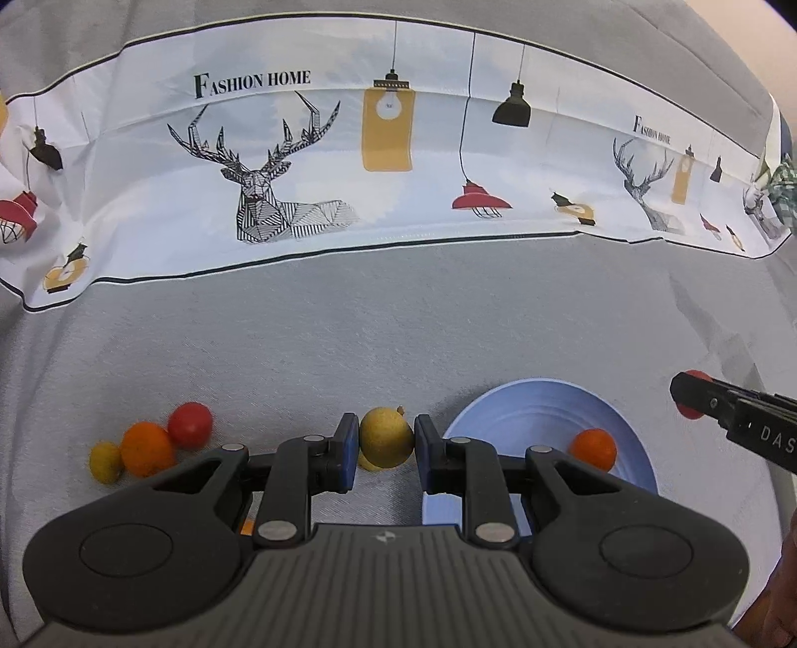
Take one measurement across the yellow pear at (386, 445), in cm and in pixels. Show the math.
Real span ~ 2.5 cm
Edges: (386, 407), (386, 469)
Apparent span = 469 - 407 = 62 px
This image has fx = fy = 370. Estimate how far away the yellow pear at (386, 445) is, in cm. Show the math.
Depth = focal length * real span / apparent span = 370 * 2.5 / 62 = 14.9 cm
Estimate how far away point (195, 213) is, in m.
0.33
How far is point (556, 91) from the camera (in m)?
0.38
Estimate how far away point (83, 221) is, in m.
0.31
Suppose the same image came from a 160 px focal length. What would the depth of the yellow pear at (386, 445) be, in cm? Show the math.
Depth = focal length * real span / apparent span = 160 * 2.5 / 62 = 6.5 cm
